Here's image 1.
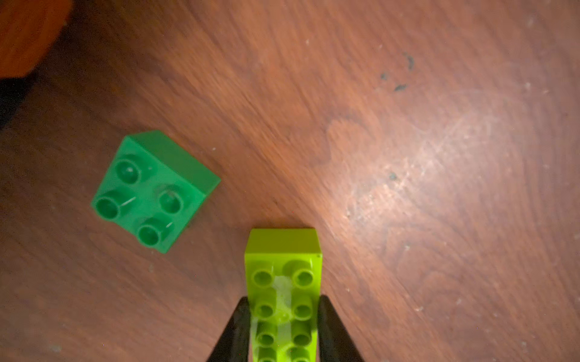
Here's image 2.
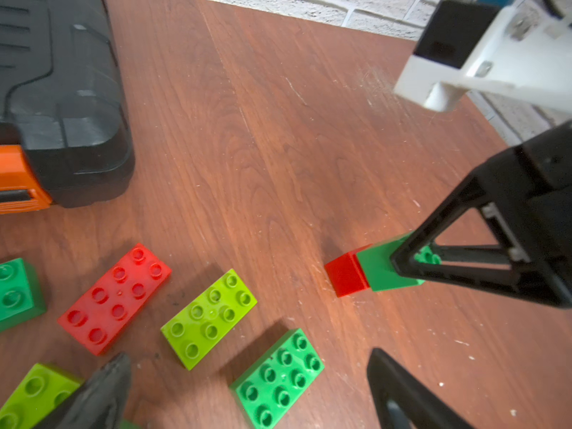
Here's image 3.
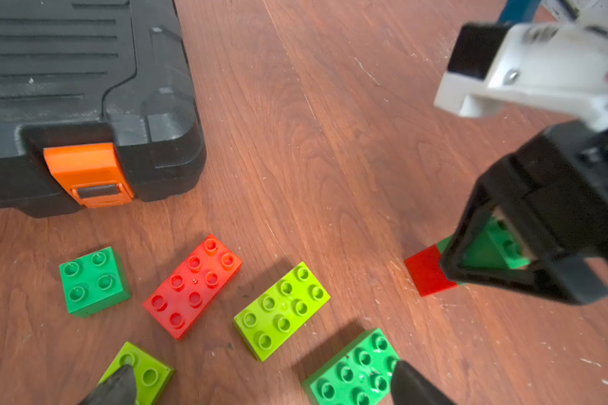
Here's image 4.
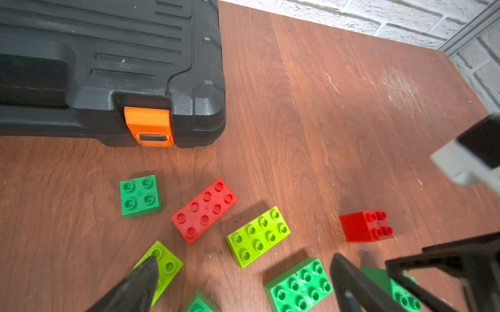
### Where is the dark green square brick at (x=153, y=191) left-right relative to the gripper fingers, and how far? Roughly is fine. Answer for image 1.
left by 5 cm

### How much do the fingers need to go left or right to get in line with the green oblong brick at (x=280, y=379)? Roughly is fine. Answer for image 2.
right by 2 cm

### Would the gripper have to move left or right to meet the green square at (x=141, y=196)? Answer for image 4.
left

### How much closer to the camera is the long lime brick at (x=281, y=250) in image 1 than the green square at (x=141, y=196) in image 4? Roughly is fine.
9 cm

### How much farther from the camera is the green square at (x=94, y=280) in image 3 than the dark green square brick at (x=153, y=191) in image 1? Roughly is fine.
9 cm

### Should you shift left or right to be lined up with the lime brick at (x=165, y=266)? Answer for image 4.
left

